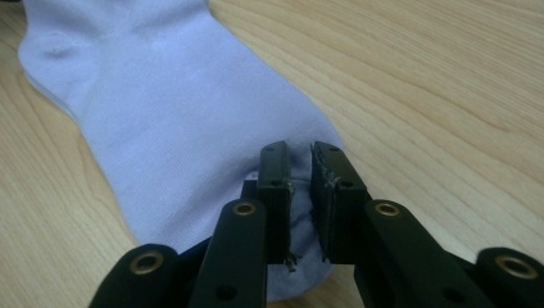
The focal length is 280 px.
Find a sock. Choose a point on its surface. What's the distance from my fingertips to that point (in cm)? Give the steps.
Where the fingertips would meet: at (293, 170), depth ≈ 11.2 cm
Sock: at (178, 104), depth ≈ 11.5 cm
Forward = object depth − fingertip depth = 11.5 − 11.2 = 0.3 cm
Right of the fingertips ≈ -4.7 cm
Down from the fingertips ≈ -2.7 cm
Distance = √(forward² + right² + down²) = √(0.3² + (-4.7)² + (-2.7)²) = 5.4 cm
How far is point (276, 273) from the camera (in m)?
0.083
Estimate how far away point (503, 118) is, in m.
0.127
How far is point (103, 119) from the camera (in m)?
0.114
